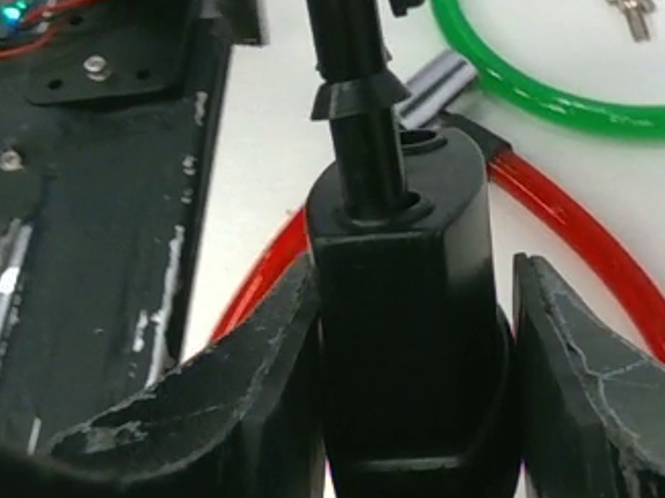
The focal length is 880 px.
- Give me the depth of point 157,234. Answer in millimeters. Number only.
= 342
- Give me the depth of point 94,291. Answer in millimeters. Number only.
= 334
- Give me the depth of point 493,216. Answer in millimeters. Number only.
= 313
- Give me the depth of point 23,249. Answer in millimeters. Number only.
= 350
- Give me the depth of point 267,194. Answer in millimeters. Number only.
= 343
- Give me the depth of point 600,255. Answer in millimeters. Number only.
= 282
